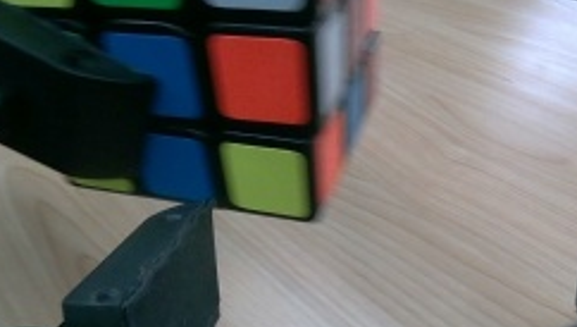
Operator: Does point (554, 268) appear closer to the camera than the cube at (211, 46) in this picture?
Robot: No.
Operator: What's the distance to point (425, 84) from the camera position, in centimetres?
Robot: 34.9 centimetres.
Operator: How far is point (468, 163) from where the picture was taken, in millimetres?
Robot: 277 millimetres.
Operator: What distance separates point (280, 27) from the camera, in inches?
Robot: 2.6 inches.
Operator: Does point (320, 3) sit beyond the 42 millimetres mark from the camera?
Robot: Yes.
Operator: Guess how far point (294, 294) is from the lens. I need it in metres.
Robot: 0.213 metres.
